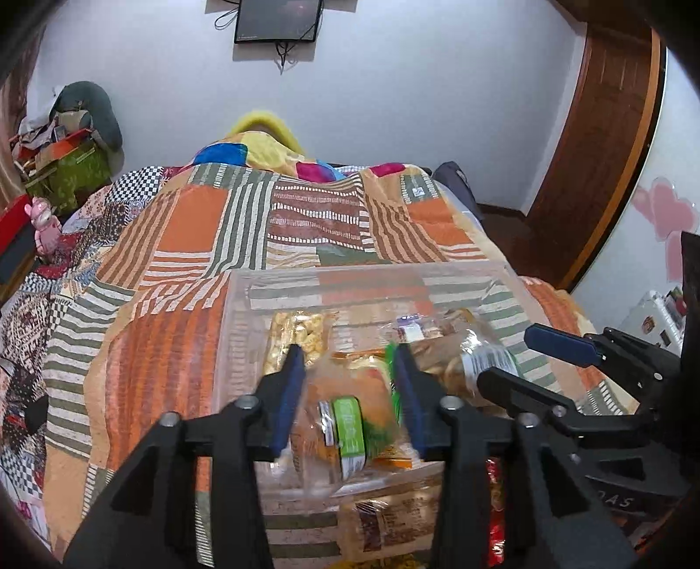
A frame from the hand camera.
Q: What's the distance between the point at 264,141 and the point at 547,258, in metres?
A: Roughly 2.054 m.
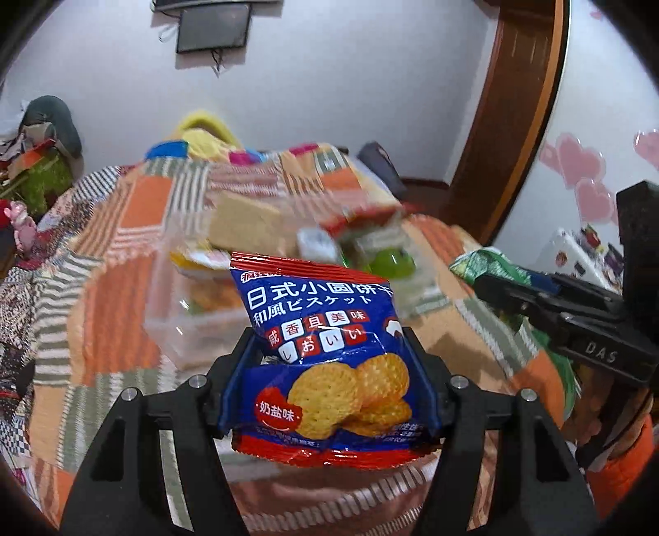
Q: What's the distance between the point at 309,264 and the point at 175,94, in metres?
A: Roughly 1.574 m.
